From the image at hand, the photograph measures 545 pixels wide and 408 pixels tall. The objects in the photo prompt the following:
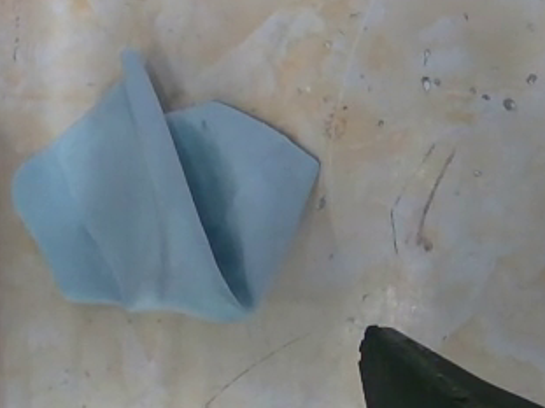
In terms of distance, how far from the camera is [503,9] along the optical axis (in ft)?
0.59

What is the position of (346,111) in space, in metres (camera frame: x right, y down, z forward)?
(0.020, -0.025, 0.195)

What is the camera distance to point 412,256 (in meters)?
0.19

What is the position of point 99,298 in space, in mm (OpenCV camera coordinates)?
(-58, 32, 225)

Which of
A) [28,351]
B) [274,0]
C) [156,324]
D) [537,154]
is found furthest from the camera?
[28,351]

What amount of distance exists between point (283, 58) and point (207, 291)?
0.07 meters

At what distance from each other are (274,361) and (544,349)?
7.4 centimetres

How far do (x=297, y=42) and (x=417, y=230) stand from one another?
2.45 inches

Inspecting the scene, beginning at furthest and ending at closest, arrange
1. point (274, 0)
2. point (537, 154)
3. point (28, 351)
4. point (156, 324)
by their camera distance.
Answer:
point (28, 351) > point (156, 324) > point (274, 0) > point (537, 154)

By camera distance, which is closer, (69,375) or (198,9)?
(198,9)

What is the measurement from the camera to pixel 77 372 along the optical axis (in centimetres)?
23.5

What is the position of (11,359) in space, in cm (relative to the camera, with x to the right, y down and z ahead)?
(-9.8, 5.9, 24.7)

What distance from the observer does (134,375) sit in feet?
0.74

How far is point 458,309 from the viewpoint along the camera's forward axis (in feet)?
0.61

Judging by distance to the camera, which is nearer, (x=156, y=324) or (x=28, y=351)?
(x=156, y=324)

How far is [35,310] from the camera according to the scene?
9.48 inches

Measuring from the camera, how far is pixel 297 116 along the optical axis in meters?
0.20

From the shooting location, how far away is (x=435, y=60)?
7.29 inches

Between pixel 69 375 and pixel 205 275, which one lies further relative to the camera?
pixel 69 375

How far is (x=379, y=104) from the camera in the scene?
191 millimetres

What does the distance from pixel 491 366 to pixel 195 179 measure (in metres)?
0.10

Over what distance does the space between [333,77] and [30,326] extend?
140 millimetres

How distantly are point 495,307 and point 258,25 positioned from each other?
101mm
